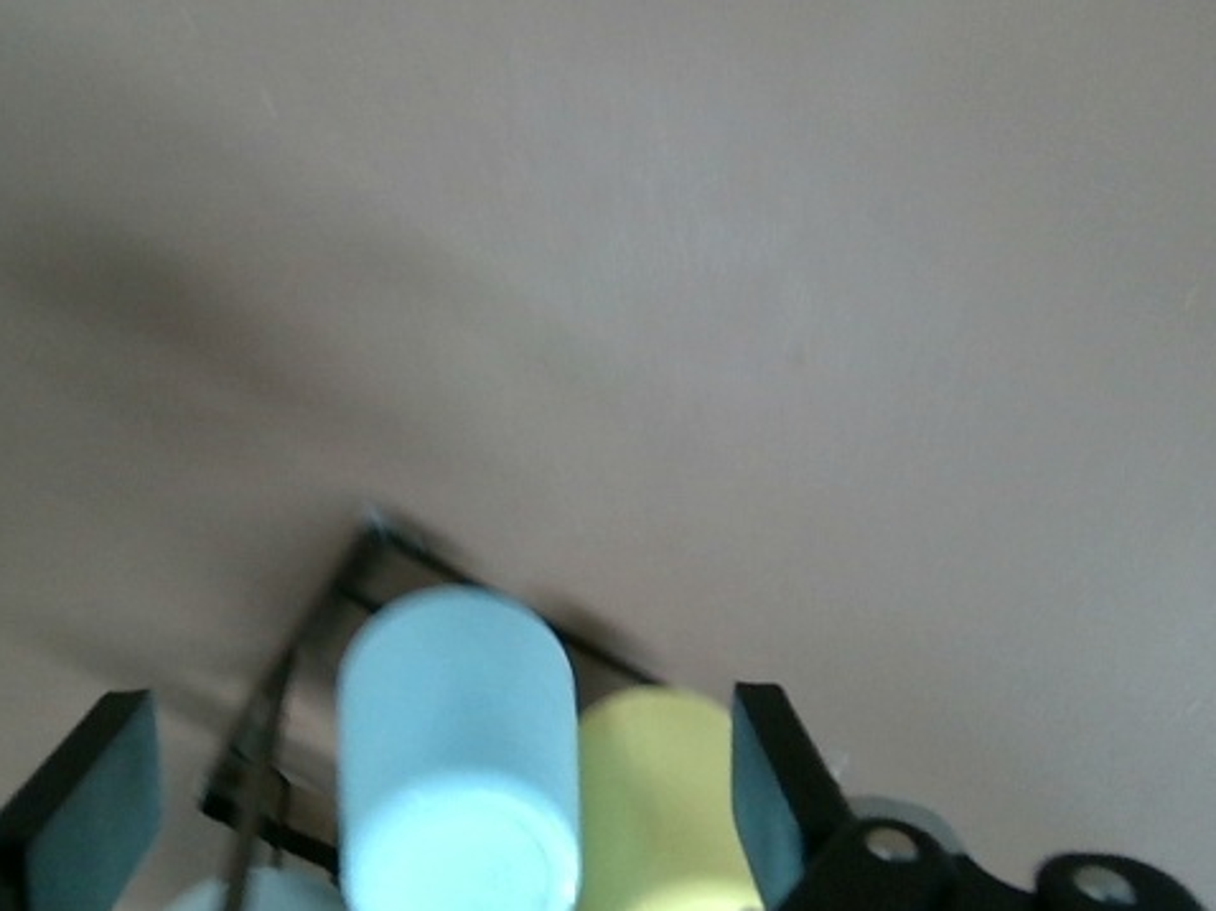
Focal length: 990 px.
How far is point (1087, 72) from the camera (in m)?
0.391
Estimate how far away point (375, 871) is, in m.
0.239
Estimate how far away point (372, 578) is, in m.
0.380
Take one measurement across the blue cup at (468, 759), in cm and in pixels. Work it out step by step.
Physical size: about 6.6 cm
Opposite edges: (337, 759), (578, 759)
Apparent size = 578 - 337 = 241 px
